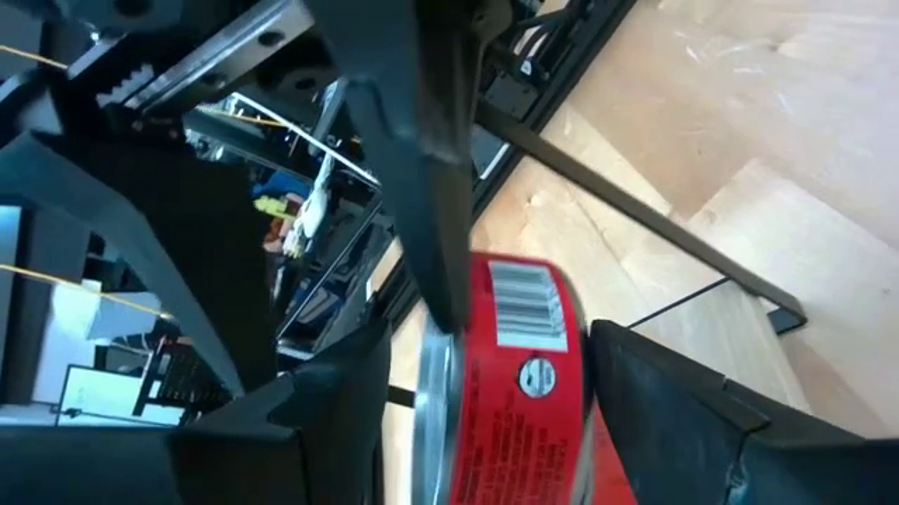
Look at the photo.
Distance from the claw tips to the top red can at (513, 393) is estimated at 2.0 centimetres.
